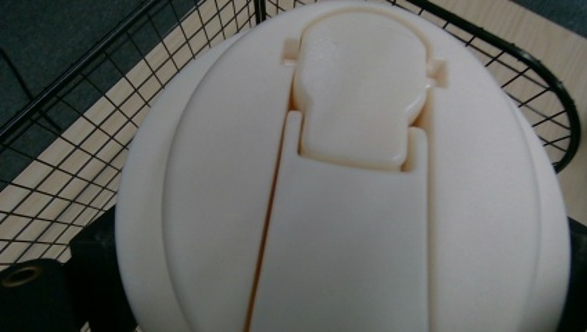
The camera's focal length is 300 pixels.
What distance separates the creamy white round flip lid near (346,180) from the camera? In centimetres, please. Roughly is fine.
6 cm.
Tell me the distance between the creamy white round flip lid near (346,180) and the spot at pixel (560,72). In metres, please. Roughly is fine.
Around 0.40 m, point to point.
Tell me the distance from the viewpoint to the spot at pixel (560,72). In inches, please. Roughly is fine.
It's about 13 in away.
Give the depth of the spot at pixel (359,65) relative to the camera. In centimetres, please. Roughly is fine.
The camera is 7 cm from the spot at pixel (359,65).
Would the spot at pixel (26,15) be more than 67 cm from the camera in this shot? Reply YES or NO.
YES
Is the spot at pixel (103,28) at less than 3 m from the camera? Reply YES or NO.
YES
